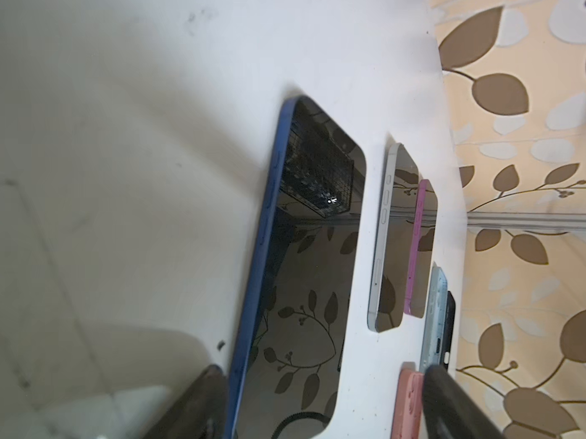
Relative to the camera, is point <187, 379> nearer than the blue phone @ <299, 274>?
Yes.
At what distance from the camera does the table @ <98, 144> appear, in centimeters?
It's roughly 7.7 centimeters from the lens.
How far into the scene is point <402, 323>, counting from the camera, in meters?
It's about 0.282 meters away.
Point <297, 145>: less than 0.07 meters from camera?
No.
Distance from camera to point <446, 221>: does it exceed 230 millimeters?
Yes.
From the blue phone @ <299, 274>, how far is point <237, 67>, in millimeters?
Looks like 86 millimeters.
